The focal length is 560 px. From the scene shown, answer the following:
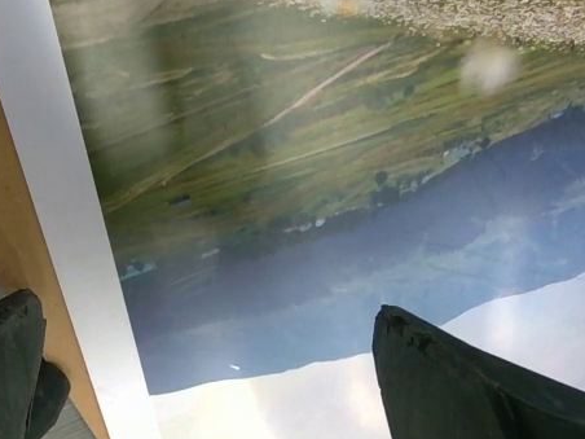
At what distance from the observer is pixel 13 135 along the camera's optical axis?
130mm

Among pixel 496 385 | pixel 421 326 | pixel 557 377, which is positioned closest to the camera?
pixel 496 385

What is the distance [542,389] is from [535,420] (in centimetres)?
1.6

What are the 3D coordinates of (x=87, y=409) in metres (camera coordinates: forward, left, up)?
(0.174, 0.067, -0.062)

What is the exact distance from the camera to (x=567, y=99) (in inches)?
8.07

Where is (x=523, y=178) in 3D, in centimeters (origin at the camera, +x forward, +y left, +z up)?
(21.3, -8.2, 1.5)

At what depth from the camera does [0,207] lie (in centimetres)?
13.6

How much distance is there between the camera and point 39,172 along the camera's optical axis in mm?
137

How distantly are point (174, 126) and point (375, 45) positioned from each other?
6.2cm

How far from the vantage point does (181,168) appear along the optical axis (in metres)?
0.154

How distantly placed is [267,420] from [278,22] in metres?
0.142

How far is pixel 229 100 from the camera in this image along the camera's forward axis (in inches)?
5.98

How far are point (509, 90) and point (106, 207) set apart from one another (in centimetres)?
13.3

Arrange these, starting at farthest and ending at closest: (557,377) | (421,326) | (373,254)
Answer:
1. (557,377)
2. (373,254)
3. (421,326)

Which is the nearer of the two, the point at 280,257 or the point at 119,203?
the point at 119,203

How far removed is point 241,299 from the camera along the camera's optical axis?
0.598 ft

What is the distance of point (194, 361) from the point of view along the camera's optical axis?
0.606 feet

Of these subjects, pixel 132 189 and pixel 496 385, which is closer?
pixel 496 385

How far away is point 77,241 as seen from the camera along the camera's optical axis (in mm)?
149

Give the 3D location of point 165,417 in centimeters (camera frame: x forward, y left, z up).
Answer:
(18.8, 4.5, -6.9)

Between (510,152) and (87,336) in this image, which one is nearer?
(87,336)

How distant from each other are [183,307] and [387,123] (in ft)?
0.279

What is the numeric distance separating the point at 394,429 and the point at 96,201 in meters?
0.095
